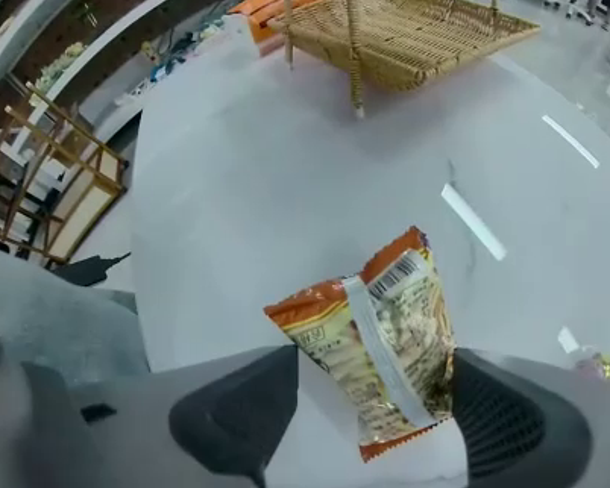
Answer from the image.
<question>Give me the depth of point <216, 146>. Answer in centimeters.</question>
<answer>Roughly 24.5 cm.</answer>
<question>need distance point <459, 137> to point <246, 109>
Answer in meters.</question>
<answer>Roughly 0.233 m.</answer>
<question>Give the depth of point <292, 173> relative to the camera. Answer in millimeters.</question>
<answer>Roughly 195 mm.</answer>
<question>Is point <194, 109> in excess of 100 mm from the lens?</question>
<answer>Yep.</answer>
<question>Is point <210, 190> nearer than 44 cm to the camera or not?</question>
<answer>Yep.</answer>
